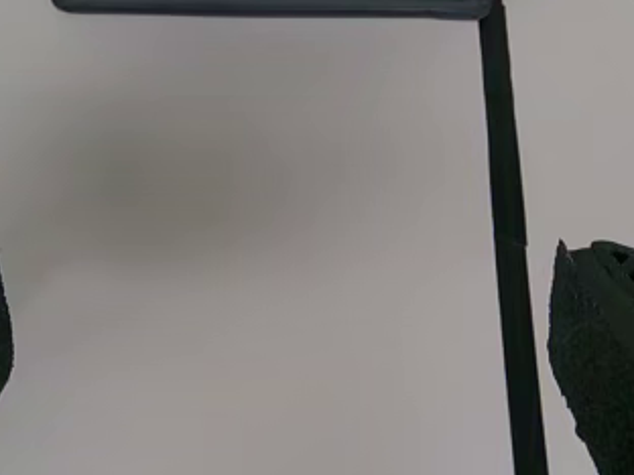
### Which is the far one, the surface at (409, 319) or the surface at (358, 15)?
the surface at (358, 15)

### If you stretched a string from the surface at (120, 84) straight to the surface at (157, 126), how long would it be? Roughly is fine.
approximately 4 centimeters

### What depth would a depth sensor at the camera report for the surface at (618, 141)? Roughly is fine.
approximately 49 centimeters

### How far into the scene is the surface at (470, 130), counting from the camera? Roughly is fine.
approximately 49 centimeters

### How far into the scene is the surface at (106, 258), counting from the camera? Roughly is fine.
approximately 46 centimeters

